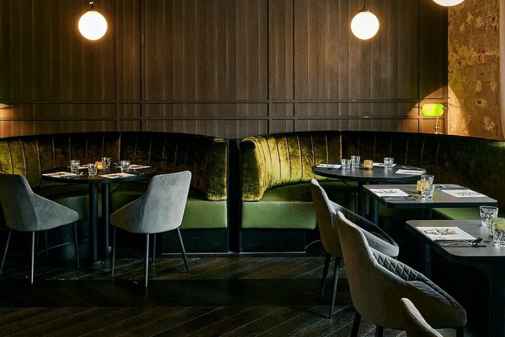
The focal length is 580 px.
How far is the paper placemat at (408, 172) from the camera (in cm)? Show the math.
Edges: (396, 171), (424, 173)
Physical span ~ 23.5 cm
Apparent span = sqrt((424 - 396)**2 + (173 - 171)**2) = 28 px
Depth = focal length * physical span / apparent span = 580 * 23.5 / 28 = 486.8 cm
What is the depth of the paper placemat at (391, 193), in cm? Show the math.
Edges: (369, 189), (409, 195)
Physical span ~ 26.6 cm
Apparent span = sqrt((409 - 369)**2 + (195 - 189)**2) = 40 px
Depth = focal length * physical span / apparent span = 580 * 26.6 / 40 = 385.7 cm
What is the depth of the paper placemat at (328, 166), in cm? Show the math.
Edges: (316, 165), (341, 167)
Physical span ~ 22.2 cm
Apparent span = sqrt((341 - 316)**2 + (167 - 165)**2) = 25 px
Depth = focal length * physical span / apparent span = 580 * 22.2 / 25 = 515.0 cm
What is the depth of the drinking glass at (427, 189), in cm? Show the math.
Edges: (427, 180), (427, 200)
Physical span ~ 12.3 cm
Apparent span = 200 - 180 = 20 px
Depth = focal length * physical span / apparent span = 580 * 12.3 / 20 = 356.7 cm
